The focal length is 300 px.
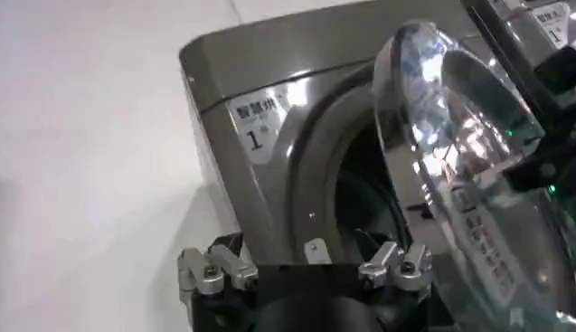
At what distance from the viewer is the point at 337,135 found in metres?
0.52

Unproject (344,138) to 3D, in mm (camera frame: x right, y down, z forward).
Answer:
(97, -47, 519)

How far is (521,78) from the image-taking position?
2.427 ft

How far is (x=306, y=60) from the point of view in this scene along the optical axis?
552 millimetres

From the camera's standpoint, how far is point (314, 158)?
50.0 cm

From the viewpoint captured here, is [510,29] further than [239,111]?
Yes

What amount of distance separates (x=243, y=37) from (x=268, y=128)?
7.25 inches

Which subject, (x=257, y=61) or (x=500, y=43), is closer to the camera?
(x=257, y=61)

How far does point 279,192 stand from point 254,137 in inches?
3.91

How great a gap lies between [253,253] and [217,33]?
0.39 m

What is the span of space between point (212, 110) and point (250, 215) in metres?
0.19

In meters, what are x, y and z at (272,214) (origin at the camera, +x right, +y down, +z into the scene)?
(-0.024, 0.075, 0.460)

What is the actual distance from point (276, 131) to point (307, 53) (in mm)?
172

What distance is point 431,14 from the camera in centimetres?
68.8

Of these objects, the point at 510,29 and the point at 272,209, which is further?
the point at 510,29

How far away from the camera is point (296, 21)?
1.912 feet

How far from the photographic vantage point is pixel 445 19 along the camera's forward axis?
0.69 metres

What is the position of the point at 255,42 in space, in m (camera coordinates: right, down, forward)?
(-0.060, -0.228, 0.547)

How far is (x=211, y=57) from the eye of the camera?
0.52 m

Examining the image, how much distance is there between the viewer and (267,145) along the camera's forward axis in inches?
19.37

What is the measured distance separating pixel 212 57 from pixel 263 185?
247 mm
